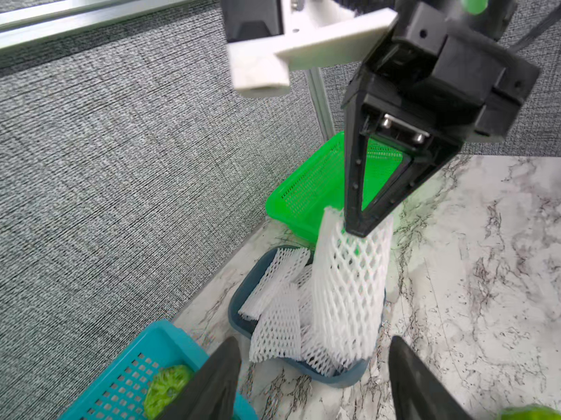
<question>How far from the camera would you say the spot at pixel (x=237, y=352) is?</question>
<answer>Approx. 3.8 in</answer>
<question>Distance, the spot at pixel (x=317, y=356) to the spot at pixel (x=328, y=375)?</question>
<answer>Approx. 0.9 in</answer>
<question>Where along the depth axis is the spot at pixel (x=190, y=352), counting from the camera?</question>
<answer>Approx. 12.5 in</answer>
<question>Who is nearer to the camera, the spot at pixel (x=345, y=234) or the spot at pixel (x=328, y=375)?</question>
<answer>The spot at pixel (x=345, y=234)</answer>
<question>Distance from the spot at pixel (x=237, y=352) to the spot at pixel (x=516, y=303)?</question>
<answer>Approx. 15.6 in</answer>
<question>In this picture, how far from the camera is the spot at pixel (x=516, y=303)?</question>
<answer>Approx. 11.2 in</answer>
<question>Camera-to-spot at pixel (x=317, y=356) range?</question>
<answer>Approx. 11.6 in</answer>
